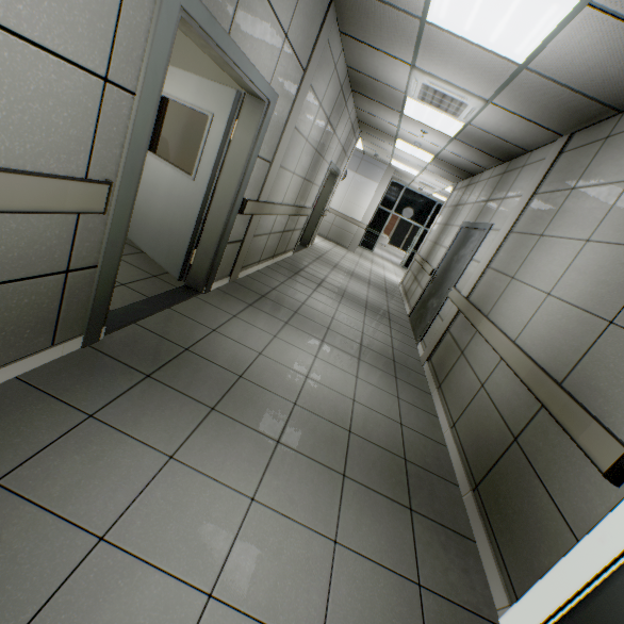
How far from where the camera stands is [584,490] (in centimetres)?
172

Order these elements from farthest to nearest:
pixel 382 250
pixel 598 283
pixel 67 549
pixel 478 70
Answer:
pixel 382 250
pixel 478 70
pixel 598 283
pixel 67 549

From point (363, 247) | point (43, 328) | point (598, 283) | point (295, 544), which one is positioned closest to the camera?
point (295, 544)

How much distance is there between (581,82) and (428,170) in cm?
721

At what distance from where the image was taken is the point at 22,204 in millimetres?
1473

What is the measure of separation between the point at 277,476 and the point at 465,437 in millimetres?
1858

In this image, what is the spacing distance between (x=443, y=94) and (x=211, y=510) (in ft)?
16.6

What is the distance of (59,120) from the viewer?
152 cm

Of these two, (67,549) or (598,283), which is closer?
(67,549)

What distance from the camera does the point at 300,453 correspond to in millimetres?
2300

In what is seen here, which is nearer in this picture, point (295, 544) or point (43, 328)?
point (295, 544)

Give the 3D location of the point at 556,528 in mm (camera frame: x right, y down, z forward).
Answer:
(1293, 1148, 1760)

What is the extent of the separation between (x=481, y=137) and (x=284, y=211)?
129 inches

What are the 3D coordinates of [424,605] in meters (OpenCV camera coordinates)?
(0.57, 1.49, 1.69)

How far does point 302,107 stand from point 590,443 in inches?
171

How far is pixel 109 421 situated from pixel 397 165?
11597 millimetres

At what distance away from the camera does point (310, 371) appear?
11.1ft

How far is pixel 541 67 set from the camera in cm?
302

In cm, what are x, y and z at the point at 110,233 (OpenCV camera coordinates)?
(-121, -47, 208)

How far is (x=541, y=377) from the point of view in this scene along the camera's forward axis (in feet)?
7.72

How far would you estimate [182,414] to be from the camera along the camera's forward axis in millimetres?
2168

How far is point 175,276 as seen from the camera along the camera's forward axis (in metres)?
3.93

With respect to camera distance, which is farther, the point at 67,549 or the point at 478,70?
the point at 478,70
